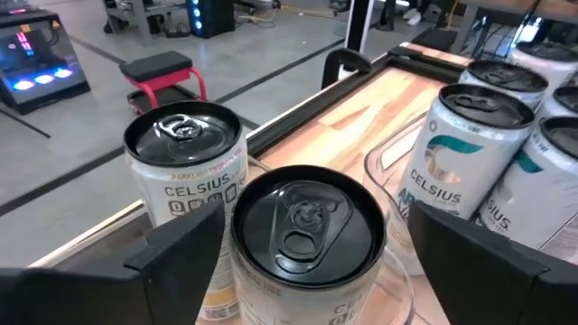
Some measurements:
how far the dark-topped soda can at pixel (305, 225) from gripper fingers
0.8 cm.
